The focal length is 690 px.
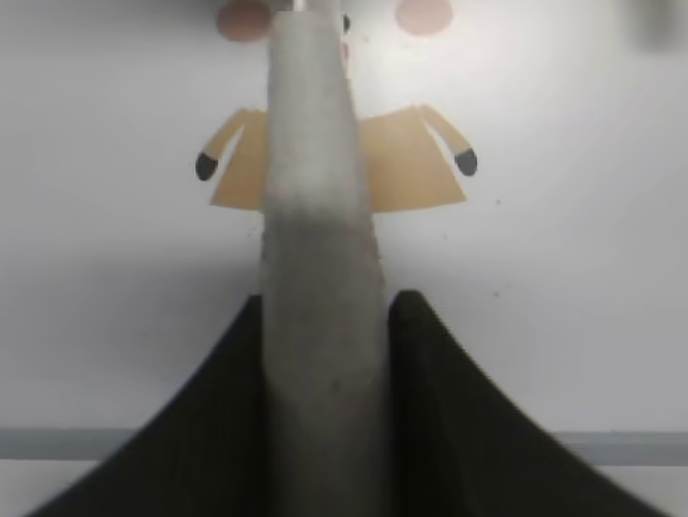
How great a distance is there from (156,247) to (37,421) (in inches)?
2.01

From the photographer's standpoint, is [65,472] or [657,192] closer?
[657,192]

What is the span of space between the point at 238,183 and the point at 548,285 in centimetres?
7.2

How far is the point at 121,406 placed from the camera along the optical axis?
0.165 m

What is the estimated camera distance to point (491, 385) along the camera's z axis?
9.1cm

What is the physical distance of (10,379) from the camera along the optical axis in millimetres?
166

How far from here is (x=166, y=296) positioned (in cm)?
16.0

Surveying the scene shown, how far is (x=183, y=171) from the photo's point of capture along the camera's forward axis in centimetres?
15.5

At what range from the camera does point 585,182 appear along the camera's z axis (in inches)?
5.81

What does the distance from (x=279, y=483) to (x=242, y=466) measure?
1.3 centimetres

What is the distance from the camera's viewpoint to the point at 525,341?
154 millimetres

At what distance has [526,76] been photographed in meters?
0.145

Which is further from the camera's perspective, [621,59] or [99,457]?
[99,457]

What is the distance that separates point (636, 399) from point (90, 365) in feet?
0.404

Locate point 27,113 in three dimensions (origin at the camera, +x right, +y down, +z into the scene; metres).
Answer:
(-0.072, -0.033, 0.157)

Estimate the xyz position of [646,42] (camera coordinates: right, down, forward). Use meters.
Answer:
(0.063, -0.045, 0.142)

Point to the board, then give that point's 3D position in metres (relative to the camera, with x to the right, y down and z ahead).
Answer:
(33, 320), at (-0.073, 0.014, 0.164)
